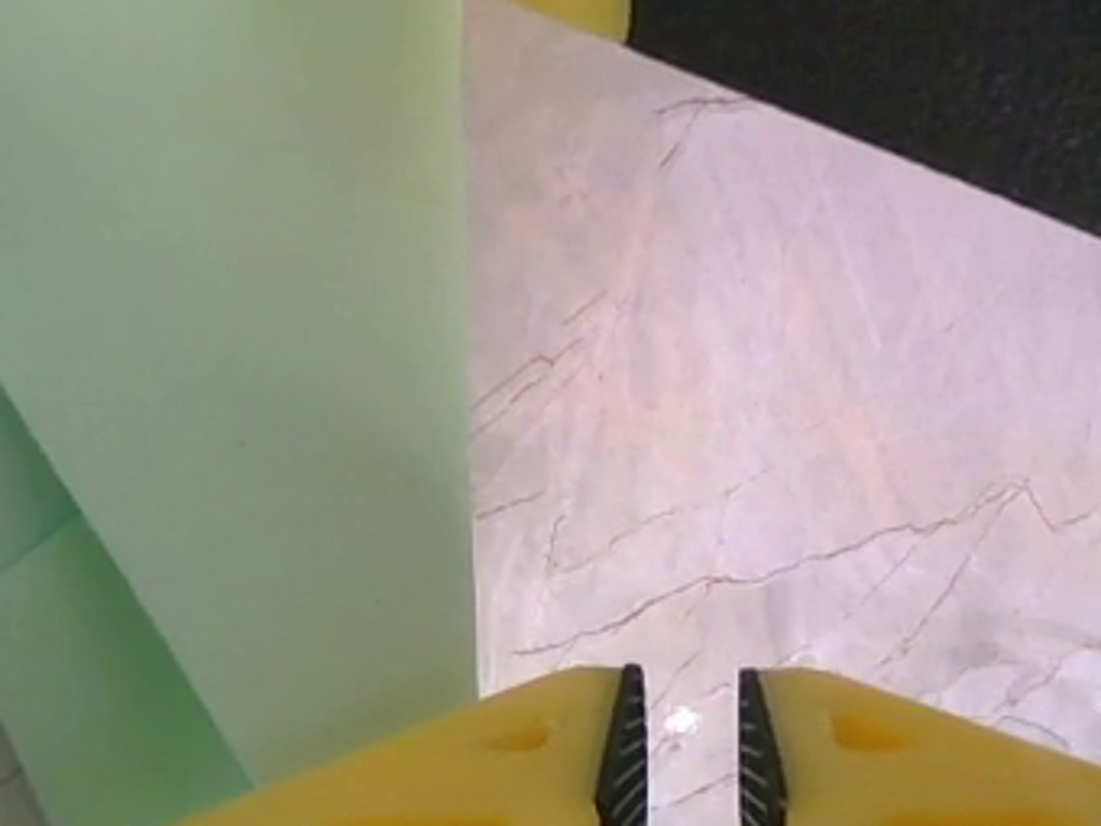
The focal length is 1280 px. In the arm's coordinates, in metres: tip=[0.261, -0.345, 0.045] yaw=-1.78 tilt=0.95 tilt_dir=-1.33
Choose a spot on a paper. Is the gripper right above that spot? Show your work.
Paper: pixel (150, 215)
Where the gripper would land: (453, 645)
Gap right in the picture ~ -0.026 m
Gap up in the picture ~ 0.039 m
Picture right, in the arm's axes = (cos(yaw), sin(yaw)) = (cos(-1.78), sin(-1.78)) = (-0.208, -0.978)
Picture up, in the arm's axes = (-sin(yaw), cos(yaw)) = (0.978, -0.208)
Move = gap right * picture right + gap up * picture up = -0.026 * (-0.208, -0.978) + 0.039 * (0.978, -0.208) = (0.044, 0.017) m
Goal = tip + move = (0.261, -0.345) + (0.044, 0.017) = (0.305, -0.328) m
Distance to move = sqrt(0.044**2 + 0.017**2) = 0.047 m
Lined up (within 0.02 m)? 0.047 >= 0.02, so no
